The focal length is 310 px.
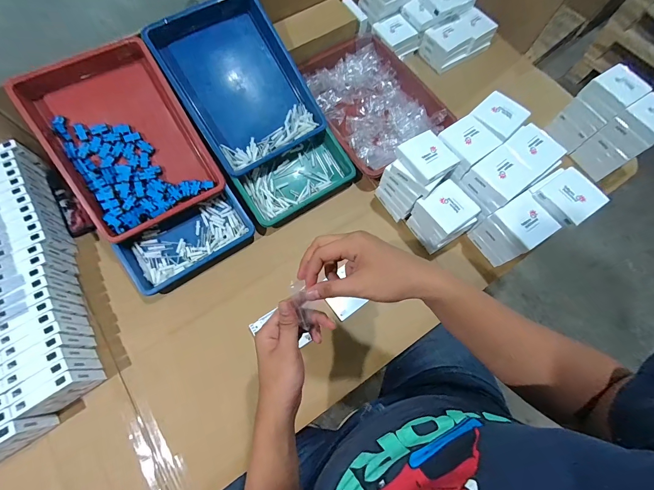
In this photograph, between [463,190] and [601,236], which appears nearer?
[463,190]

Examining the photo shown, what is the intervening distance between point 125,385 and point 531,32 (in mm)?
1211

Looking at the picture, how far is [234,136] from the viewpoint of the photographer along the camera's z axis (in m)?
0.65

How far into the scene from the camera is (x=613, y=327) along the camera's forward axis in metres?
1.43

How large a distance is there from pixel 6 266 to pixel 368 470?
66.1cm

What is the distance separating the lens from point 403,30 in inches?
30.08

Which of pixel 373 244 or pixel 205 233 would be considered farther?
pixel 205 233

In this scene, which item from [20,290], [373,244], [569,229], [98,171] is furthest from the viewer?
[569,229]

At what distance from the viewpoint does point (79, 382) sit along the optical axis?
0.49m

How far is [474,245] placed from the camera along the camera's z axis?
0.66 meters

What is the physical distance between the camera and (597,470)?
8.06 inches

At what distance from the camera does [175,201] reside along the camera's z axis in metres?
0.61

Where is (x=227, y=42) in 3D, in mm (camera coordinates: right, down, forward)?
(-205, -417, 637)

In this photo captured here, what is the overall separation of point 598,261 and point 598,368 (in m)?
1.59

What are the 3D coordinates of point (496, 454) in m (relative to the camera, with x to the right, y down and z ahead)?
(0.133, 0.165, 0.244)

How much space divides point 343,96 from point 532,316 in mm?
1229

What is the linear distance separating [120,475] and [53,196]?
1.805 feet

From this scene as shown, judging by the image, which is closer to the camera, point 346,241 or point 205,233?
point 346,241

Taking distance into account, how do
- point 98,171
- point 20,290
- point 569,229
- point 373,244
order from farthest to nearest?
point 569,229
point 98,171
point 20,290
point 373,244

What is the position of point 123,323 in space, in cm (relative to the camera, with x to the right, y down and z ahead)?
(-38.4, 14.8, 58.4)

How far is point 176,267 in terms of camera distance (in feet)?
1.99

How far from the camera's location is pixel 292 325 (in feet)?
1.21

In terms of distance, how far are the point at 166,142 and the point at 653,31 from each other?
2.11 m
